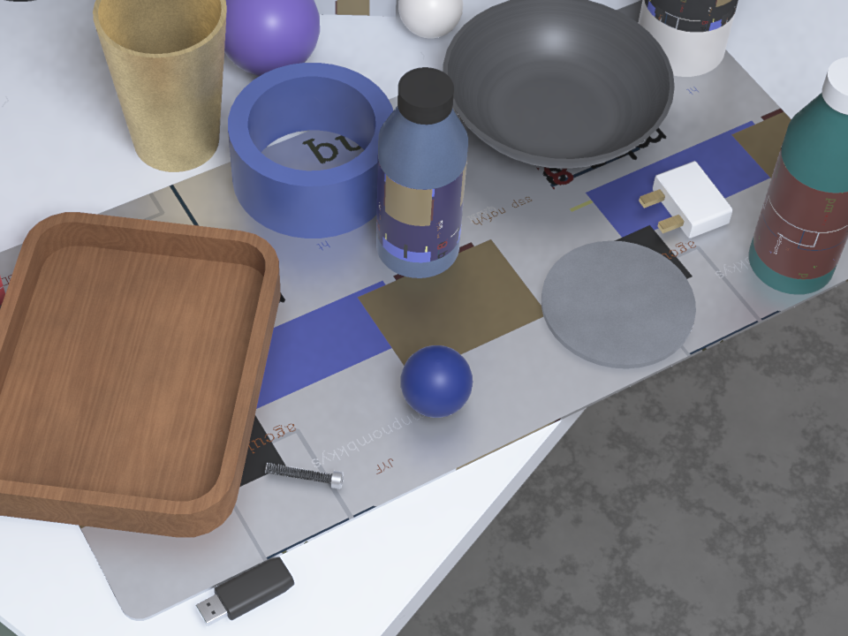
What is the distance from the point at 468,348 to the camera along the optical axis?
93.5 cm

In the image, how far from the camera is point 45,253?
0.95 metres

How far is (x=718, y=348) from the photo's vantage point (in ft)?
6.70

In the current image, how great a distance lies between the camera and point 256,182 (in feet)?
3.13

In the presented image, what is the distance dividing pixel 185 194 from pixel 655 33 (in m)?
0.32

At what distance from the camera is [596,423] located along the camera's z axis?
1.97 metres

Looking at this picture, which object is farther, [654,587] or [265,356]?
[654,587]

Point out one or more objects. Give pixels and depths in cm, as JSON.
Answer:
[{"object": "charger", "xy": [688, 200], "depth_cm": 98.7}]

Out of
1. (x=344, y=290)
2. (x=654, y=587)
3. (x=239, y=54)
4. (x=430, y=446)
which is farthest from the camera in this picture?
(x=654, y=587)

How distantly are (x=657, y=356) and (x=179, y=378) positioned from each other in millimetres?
271

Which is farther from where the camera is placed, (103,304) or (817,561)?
(817,561)

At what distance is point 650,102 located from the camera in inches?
40.39

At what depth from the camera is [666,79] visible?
101.9 cm

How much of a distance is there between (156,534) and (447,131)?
0.27m

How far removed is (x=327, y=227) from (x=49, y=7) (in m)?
0.27

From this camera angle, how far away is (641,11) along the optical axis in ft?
3.49

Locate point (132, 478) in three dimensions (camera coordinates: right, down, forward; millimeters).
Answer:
(-156, 86, 873)

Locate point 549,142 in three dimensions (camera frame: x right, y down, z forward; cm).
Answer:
(7.9, -11.0, 102.5)
